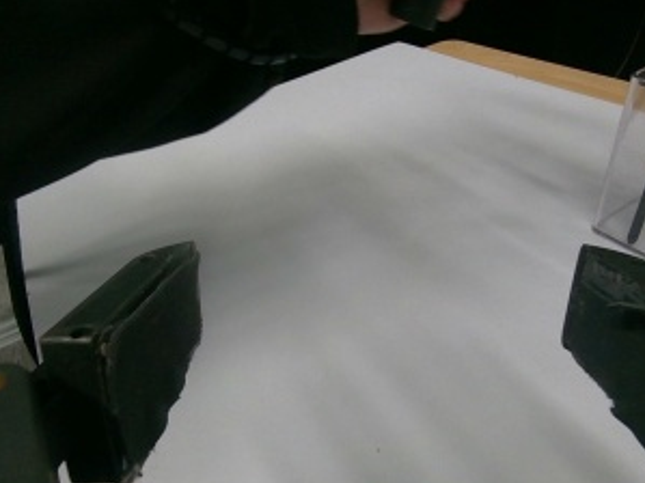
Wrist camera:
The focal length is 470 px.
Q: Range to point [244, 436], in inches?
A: Estimated at 8.9 in.
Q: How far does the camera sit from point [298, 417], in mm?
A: Approximately 229 mm.
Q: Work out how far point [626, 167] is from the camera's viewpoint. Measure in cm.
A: The camera is 25.8 cm from point [626, 167].
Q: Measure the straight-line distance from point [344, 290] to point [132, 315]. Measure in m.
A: They're about 0.226 m apart.
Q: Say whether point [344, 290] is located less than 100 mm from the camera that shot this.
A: Nope.
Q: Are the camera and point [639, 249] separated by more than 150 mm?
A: Yep.
